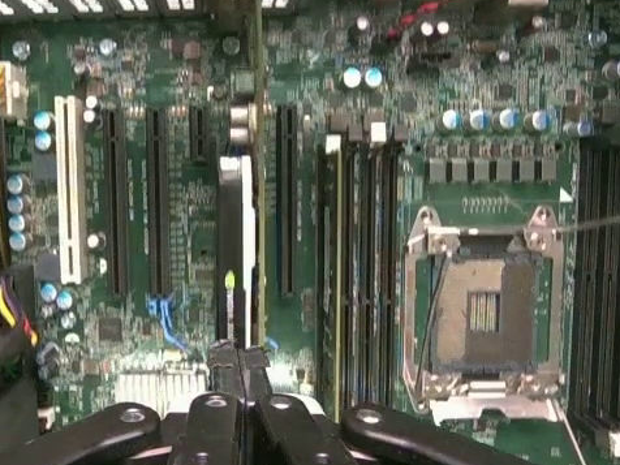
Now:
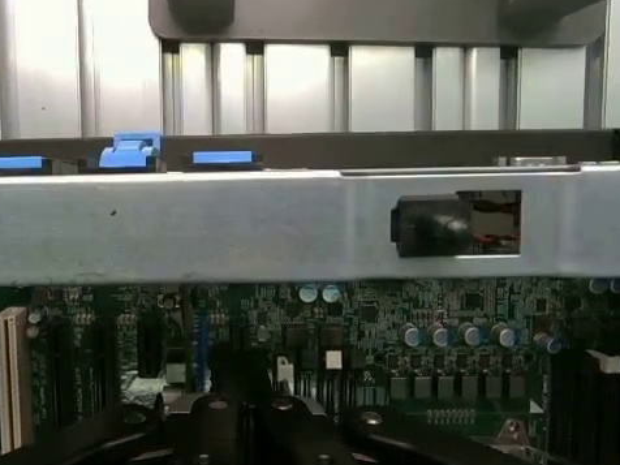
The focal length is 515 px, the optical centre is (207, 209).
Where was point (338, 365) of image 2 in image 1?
[382, 137]
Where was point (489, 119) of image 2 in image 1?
out of view
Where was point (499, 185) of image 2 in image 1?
moved
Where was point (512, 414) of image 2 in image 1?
[543, 202]
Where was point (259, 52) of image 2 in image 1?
out of view
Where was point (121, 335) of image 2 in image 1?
[173, 127]
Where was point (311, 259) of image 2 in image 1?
moved
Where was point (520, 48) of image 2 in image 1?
out of view
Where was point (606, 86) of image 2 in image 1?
out of view
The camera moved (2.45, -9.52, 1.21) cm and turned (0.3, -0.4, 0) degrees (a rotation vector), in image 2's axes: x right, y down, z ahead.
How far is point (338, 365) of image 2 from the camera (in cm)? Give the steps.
In image 1: (382, 137)
Lens distortion: small
With the camera's turn undone = (382, 137) rotated by (-0.3, 0.4, 0) degrees = (386, 140)
Shift in y = 140 - 365 = -225 px
Pixels from centre = 140 - 209 = -69 px
Depth = (focal length × move down - pixels from centre × move ahead) / shift = (515 × (-9.52) - (-69) × 1.21) / (-225) = (-4902.8 - (-83.49)) / (-225) = -4819.31 / (-225) = 21.4 cm
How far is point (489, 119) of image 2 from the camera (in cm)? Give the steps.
In image 1: out of view, so can't triangulate
Depth by eye ≈ 23.8 cm
